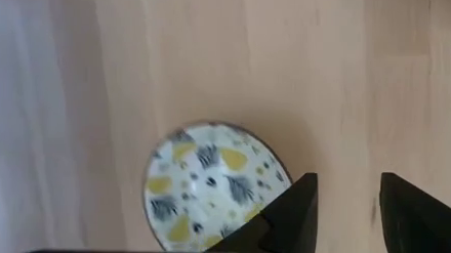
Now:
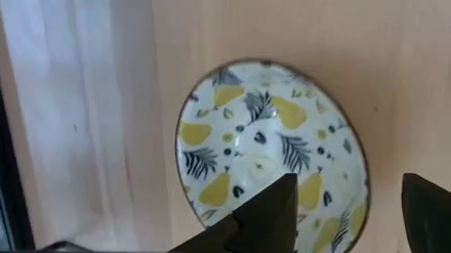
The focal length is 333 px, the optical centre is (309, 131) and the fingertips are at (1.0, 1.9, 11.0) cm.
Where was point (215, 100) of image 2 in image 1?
[174, 156]
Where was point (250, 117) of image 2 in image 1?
[202, 166]
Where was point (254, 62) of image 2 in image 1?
[204, 124]
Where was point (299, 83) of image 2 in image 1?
[238, 135]
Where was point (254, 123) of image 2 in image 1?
[205, 170]
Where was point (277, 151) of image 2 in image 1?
[226, 190]
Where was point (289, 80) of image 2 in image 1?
[230, 134]
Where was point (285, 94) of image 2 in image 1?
[228, 145]
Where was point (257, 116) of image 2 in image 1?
[207, 164]
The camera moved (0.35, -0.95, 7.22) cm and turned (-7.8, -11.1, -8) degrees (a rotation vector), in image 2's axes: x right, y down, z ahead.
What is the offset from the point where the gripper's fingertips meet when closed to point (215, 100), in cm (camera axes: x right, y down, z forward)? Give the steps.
Match in image 1: (174, 156)
Lens distortion: small
Without the rotation = (174, 156) rotated by (7.8, 11.1, 8) degrees = (245, 97)
Disparity in x = 245 - 215 = 30 px
Pixels from centre = 245 - 309 = -64 px
Depth = (focal length * move right - pixels from centre * move ahead) / disparity = (333 * 0.35 - (-64) * 7.22) / 30 = (116.55 - (-462.08)) / 30 = 578.63 / 30 = 19.3 cm
Right of the camera = (x - centre x) * depth / focal length = (215 - 309) * 19.3 / 333 = -5.4 cm
Down from the camera = (y - centre y) * depth / focal length = (100 - 131) * 19.3 / 333 = -1.8 cm
From the fingertips = (right, down, depth) - fingertips = (-5.4, -1.8, 19.3) - (1.0, 1.9, 11.0) = (-6.4, -3.7, 8.3) cm
Between the fingers? no
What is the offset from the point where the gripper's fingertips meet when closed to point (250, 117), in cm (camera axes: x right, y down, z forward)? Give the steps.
Match in image 1: (202, 166)
Lens distortion: small
Without the rotation = (202, 166) rotated by (7.8, 11.1, 8) degrees = (269, 110)
Disparity in x = 269 - 250 = 19 px
Pixels from centre = 269 - 309 = -40 px
Depth = (focal length * move right - pixels from centre * move ahead) / disparity = (333 * 0.35 - (-40) * 7.22) / 19 = (116.55 - (-288.8)) / 19 = 405.35 / 19 = 21.3 cm
Right of the camera = (x - centre x) * depth / focal length = (250 - 309) * 21.3 / 333 = -3.8 cm
Down from the camera = (y - centre y) * depth / focal length = (117 - 131) * 21.3 / 333 = -0.9 cm
From the fingertips = (right, down, depth) - fingertips = (-3.8, -0.9, 21.3) - (1.0, 1.9, 11.0) = (-4.8, -2.8, 10.3) cm
Between the fingers? no
